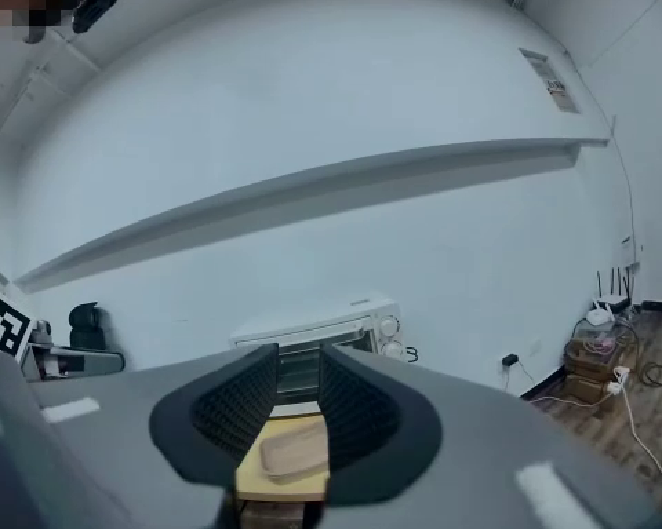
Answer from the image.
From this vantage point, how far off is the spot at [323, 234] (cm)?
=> 95.7
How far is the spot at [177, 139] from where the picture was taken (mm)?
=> 701
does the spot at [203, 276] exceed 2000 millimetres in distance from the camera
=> No
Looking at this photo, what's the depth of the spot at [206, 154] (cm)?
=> 72.5
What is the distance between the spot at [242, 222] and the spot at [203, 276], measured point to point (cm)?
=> 34.3
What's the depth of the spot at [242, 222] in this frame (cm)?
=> 93.9
